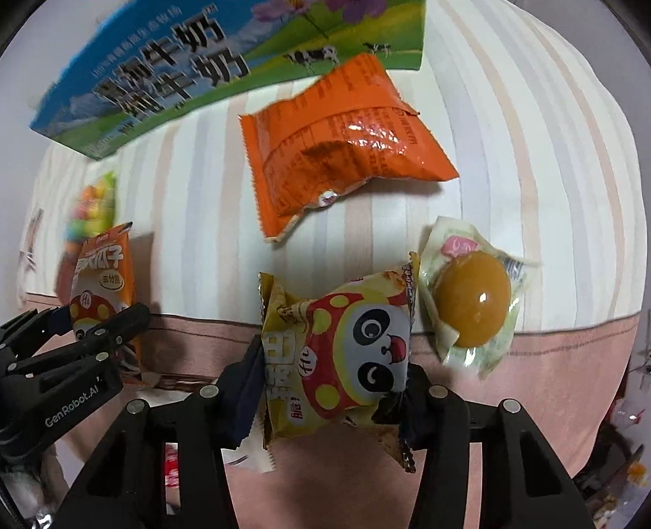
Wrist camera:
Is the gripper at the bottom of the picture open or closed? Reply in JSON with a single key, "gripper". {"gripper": "open"}
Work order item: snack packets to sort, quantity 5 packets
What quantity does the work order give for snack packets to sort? The work order gives a quantity of 5 packets.
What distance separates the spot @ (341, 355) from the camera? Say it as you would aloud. Three inches.
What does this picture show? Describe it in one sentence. Black robot grippers reach over a round surface covered with striped and pink cloth, where several wrapped snacks and a colourful box are lying.
